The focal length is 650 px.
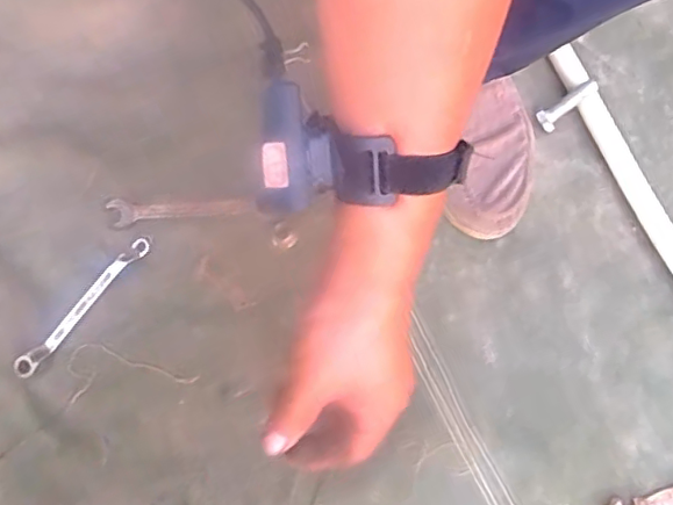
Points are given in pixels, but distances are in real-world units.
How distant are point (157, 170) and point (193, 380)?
18.5 centimetres

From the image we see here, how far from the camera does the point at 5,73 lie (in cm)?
62.8

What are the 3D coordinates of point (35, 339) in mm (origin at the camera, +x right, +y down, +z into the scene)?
(-238, 70, 539)

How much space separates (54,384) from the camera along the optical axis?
0.527 m

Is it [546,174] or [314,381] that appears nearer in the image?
[314,381]

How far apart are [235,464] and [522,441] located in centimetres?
22.3

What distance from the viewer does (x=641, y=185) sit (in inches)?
21.21

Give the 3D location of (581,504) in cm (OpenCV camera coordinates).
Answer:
(18.8, 19.4, 47.7)

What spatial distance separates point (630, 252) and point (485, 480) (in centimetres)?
22.8

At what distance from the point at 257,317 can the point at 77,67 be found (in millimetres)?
287

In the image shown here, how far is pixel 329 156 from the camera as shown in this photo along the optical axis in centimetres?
34.3

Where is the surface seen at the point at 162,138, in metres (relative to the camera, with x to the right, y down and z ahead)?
(-0.151, -0.099, 0.585)

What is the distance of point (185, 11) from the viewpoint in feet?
2.079

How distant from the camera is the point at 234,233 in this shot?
558 mm

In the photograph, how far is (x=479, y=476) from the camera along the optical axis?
19.11 inches

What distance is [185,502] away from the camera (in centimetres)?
49.7

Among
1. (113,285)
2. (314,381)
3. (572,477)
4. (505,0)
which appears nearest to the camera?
(505,0)

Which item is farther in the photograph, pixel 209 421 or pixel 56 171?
pixel 56 171

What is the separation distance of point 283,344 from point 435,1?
313 mm

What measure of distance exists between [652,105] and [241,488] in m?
0.487

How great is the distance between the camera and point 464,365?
515 mm

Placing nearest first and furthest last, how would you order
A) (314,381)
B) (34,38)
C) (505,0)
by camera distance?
(505,0) → (314,381) → (34,38)

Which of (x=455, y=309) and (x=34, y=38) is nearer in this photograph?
(x=455, y=309)
